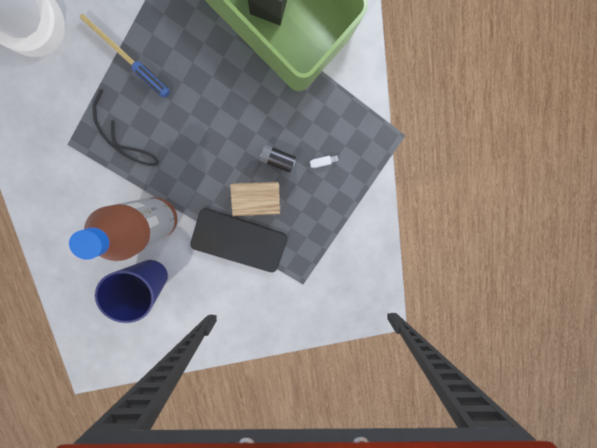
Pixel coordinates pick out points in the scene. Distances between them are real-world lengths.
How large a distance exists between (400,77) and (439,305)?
113.2 cm

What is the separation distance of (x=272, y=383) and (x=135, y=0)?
1.546 metres

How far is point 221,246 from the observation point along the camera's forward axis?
0.437 meters

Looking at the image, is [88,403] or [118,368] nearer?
[118,368]

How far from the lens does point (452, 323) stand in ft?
4.754

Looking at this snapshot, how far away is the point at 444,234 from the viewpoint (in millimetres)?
1350

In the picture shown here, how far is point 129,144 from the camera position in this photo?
15.93 inches

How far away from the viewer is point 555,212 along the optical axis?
1.385 metres

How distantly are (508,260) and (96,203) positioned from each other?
173.2cm

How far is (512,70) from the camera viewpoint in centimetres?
123.4

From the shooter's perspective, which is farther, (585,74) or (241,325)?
(585,74)

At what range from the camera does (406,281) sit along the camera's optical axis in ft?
4.524

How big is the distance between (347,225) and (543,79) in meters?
1.477

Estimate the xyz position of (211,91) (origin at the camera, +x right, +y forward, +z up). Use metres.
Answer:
(-0.128, 0.402, 0.196)

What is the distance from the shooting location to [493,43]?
3.953 feet

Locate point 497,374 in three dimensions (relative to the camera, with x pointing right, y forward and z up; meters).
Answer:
(1.128, 1.537, -0.851)

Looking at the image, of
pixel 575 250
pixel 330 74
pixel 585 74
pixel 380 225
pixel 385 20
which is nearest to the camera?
pixel 330 74
